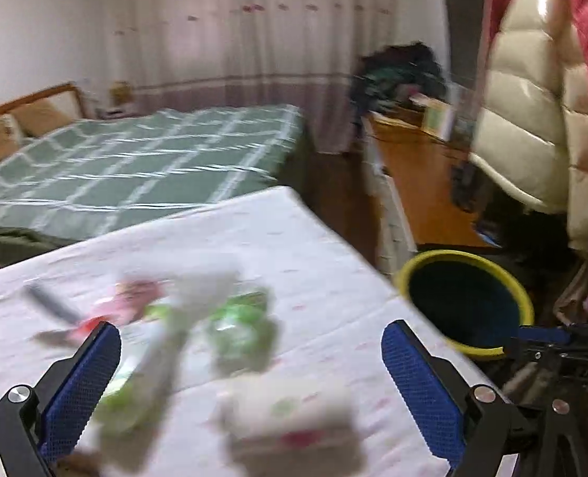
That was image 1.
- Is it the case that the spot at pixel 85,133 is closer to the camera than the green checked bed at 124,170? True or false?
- False.
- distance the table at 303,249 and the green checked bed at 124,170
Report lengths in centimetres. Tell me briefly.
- My estimate is 115.2 centimeters.
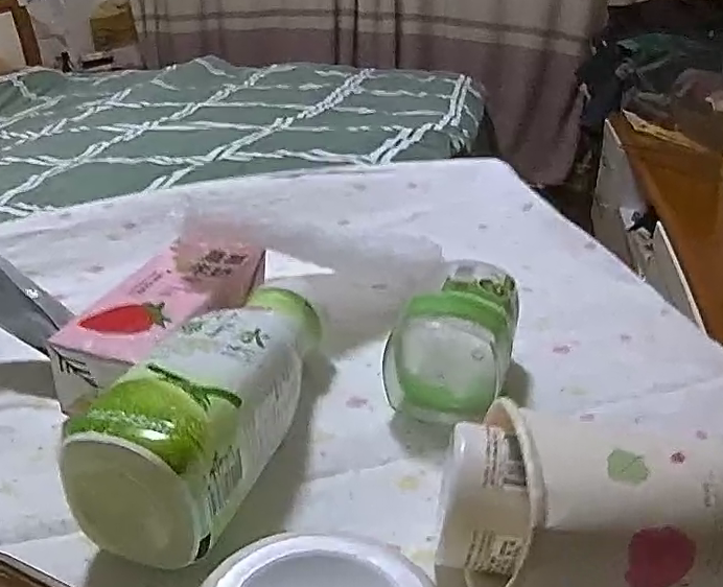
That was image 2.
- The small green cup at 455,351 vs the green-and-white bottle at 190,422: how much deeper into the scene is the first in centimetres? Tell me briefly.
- Looks like 7.3 centimeters.
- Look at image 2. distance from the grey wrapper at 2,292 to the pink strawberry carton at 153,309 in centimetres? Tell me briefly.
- approx 8.4 centimeters
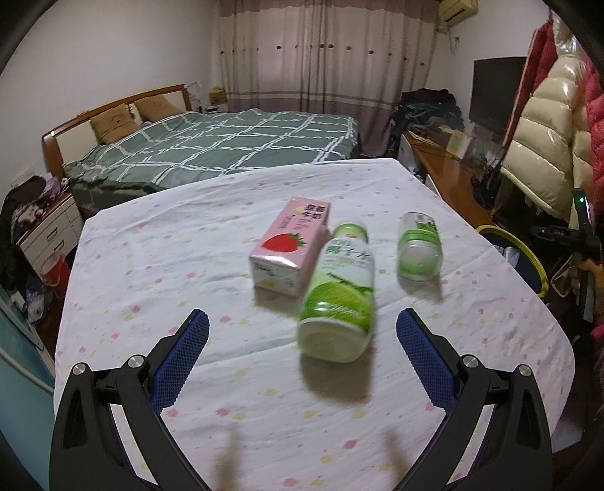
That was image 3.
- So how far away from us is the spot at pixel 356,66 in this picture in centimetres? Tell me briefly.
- It's about 210.7 centimeters away.
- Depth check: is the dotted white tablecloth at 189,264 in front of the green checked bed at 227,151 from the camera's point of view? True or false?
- True.
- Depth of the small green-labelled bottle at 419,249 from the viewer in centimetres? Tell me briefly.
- Looks like 21.2 centimeters.
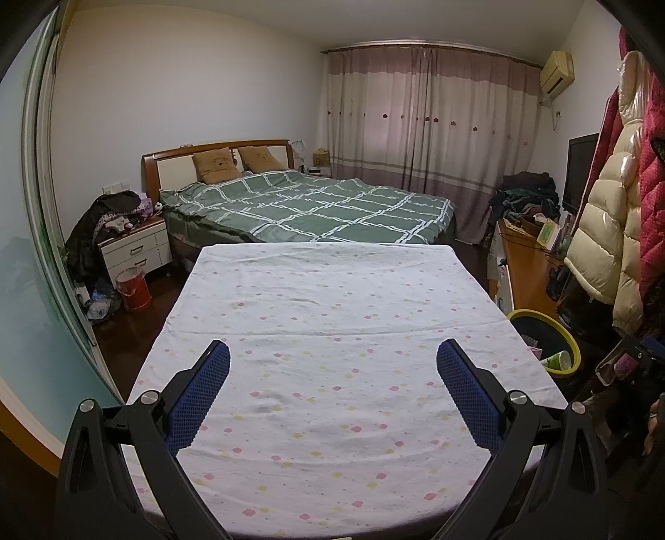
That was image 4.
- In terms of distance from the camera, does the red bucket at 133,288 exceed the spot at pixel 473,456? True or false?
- True.
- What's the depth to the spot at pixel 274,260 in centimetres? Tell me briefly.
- The camera is 54.9 centimeters from the spot at pixel 274,260.
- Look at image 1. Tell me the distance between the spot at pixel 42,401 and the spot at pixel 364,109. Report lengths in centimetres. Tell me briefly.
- Just about 238.7 centimeters.
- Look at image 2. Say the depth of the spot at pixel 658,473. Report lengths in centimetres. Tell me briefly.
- Roughly 16.6 centimeters.
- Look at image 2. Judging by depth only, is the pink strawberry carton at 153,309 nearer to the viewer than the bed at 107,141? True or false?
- True.
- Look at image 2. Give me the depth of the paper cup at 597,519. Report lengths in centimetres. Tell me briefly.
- The camera is 15.2 centimeters from the paper cup at 597,519.
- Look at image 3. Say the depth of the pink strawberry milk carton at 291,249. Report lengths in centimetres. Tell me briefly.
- The depth is 20.3 centimeters.
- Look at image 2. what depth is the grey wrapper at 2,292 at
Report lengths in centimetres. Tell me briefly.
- I'd estimate 27.8 centimeters.
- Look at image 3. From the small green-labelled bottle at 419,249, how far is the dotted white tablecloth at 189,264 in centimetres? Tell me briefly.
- Best guess: 24.5 centimeters.
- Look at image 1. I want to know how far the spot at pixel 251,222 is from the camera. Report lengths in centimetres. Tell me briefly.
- Close to 49.1 centimeters.
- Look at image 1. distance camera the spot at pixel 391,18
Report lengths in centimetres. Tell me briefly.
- I'd say 239.5 centimeters.
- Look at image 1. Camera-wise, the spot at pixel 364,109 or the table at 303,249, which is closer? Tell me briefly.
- Pretty sure it's the table at 303,249.
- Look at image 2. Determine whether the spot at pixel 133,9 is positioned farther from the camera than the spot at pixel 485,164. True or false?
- True.
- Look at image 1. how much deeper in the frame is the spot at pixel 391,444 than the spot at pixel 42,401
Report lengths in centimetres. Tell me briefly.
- Roughly 16.2 centimeters.
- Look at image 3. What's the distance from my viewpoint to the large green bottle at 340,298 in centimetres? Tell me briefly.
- The large green bottle at 340,298 sits about 14.7 centimeters away.
